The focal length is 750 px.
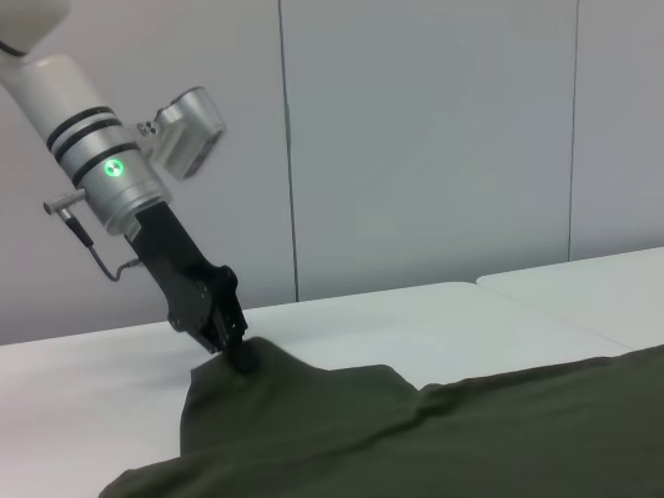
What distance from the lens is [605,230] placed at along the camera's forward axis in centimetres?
102.6

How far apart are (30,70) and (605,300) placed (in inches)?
23.41

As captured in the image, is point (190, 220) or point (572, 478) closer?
point (572, 478)

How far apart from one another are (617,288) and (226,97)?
48.6cm

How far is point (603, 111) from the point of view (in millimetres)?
986

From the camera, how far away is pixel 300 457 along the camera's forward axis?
18.99 inches

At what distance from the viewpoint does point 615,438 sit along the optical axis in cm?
49.3

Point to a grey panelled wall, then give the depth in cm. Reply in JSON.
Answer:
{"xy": [431, 114], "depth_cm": 91.6}

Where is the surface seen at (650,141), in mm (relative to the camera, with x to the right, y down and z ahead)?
(432, -146, 1017)

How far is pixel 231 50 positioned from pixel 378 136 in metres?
0.196

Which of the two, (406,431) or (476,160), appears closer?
(406,431)

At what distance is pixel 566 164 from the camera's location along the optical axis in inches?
38.88

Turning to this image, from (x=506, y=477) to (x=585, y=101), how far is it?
65.9cm

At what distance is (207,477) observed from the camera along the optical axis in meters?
0.464

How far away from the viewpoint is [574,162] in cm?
99.1

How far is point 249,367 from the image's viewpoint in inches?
24.36

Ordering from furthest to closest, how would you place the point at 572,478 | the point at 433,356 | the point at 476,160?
the point at 476,160, the point at 433,356, the point at 572,478

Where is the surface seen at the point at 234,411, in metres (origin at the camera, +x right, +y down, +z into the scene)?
(-0.072, 0.120, 0.561)
